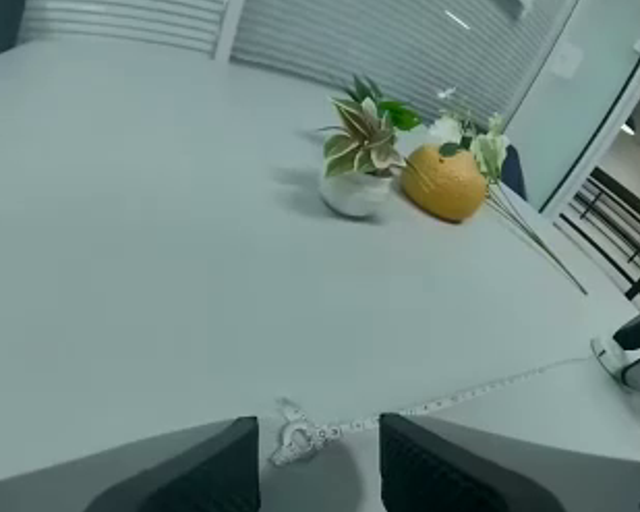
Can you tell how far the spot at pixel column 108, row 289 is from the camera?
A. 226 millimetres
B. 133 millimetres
B
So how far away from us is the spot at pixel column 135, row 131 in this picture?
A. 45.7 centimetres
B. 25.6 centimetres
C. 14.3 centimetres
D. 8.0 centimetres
B
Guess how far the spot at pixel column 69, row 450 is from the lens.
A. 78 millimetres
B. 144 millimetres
A
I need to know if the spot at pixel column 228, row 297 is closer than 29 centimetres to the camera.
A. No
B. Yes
B
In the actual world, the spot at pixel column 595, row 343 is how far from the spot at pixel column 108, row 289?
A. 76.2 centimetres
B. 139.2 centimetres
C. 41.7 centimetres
C
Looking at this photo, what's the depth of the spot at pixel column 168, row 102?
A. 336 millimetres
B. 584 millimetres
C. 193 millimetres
A
